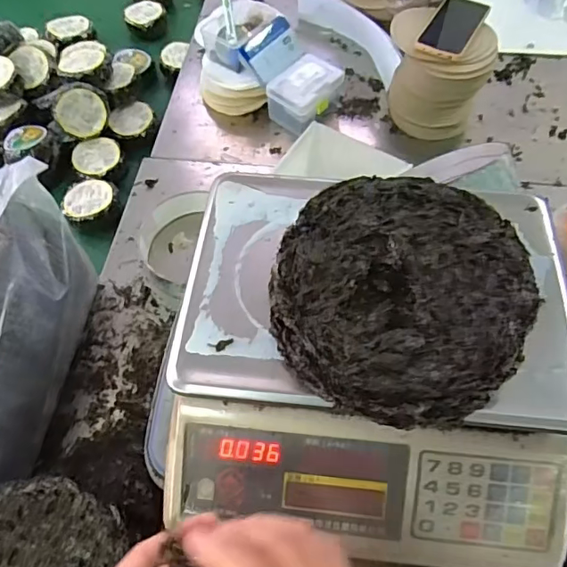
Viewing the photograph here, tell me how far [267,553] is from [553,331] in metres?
0.295

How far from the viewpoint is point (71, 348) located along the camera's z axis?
0.681m

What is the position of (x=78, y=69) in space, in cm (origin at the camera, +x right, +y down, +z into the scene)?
(-66.4, -69.0, 166.9)

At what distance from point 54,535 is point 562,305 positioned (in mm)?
474

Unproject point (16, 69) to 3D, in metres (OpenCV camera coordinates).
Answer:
(-0.900, -0.719, 1.739)

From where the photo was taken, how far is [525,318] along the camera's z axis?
14.60 inches

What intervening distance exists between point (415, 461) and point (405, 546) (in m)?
0.073

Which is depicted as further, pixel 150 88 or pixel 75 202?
pixel 150 88

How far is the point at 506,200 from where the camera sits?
50.3cm

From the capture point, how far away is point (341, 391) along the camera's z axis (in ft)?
1.213

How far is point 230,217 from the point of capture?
0.483m

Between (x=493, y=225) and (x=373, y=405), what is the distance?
183 millimetres

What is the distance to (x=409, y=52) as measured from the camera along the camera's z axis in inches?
32.75

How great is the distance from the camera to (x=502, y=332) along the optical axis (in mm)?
366

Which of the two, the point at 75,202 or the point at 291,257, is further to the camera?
the point at 75,202

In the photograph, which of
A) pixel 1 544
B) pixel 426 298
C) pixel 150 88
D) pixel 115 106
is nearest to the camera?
pixel 426 298

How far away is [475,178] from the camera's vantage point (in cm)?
65.4

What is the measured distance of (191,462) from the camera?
1.405 ft

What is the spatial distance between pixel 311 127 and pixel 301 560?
73.8 centimetres

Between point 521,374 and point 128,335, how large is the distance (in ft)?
1.734

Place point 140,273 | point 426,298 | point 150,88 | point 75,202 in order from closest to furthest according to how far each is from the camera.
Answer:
point 426,298 → point 140,273 → point 75,202 → point 150,88

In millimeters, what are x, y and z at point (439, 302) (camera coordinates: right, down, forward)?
(118, 14, 390)

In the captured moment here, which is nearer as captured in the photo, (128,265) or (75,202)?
(128,265)
